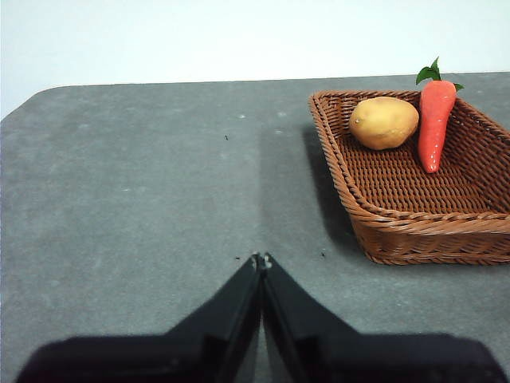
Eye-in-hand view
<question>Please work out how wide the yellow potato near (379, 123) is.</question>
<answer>Probably around 0.080 metres.</answer>
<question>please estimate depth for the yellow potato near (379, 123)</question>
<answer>Looks like 0.419 metres.</answer>
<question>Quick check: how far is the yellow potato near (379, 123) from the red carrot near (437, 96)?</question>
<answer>0.088 metres or so.</answer>
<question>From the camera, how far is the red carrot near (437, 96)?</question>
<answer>That's 0.441 metres.</answer>
